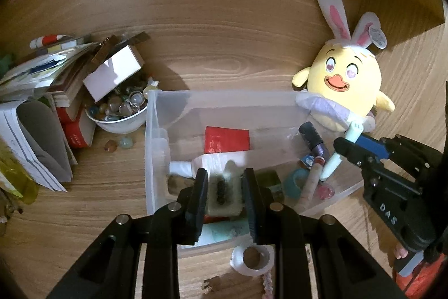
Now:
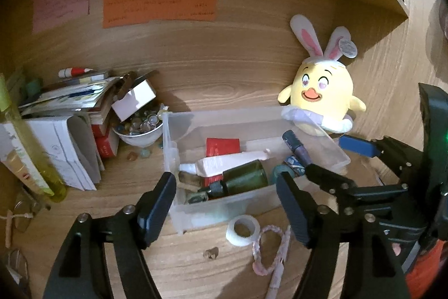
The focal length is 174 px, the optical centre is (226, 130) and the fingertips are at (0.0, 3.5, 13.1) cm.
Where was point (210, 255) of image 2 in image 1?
[210, 287]
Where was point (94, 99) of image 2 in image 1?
[52, 74]
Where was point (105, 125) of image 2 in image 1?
[76, 107]
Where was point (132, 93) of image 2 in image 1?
[109, 64]
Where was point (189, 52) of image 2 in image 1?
[192, 14]
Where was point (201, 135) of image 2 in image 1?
[200, 119]
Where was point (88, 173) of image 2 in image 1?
[52, 172]
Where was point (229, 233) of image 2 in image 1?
[234, 259]
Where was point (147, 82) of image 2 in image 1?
[130, 49]
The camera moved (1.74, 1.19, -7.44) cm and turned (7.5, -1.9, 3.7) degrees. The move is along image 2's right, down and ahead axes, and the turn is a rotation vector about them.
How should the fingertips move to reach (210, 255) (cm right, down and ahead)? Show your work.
Same point in image 1: (210, 287)
Lens distortion: too large to triangulate
Depth ≈ 16.9 cm
Right of the camera ≈ -1.9 cm
Down from the camera ≈ 15.1 cm
Offset = (right, down, depth) - fingertips = (-1.9, 15.1, 16.9) - (0.0, 3.5, 13.1) = (-1.9, 11.6, 3.8) cm
Would the fingertips close on that exact spot? no
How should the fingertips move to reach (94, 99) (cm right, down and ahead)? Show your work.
Same point in image 1: (52, 74)
Lens distortion: too large to triangulate
Depth ≈ 17.3 cm
Right of the camera ≈ -16.8 cm
Down from the camera ≈ -3.9 cm
Offset = (right, down, depth) - fingertips = (-16.8, -3.9, 17.3) - (0.0, 3.5, 13.1) = (-16.8, -7.4, 4.2) cm
Would the fingertips close on that exact spot? no
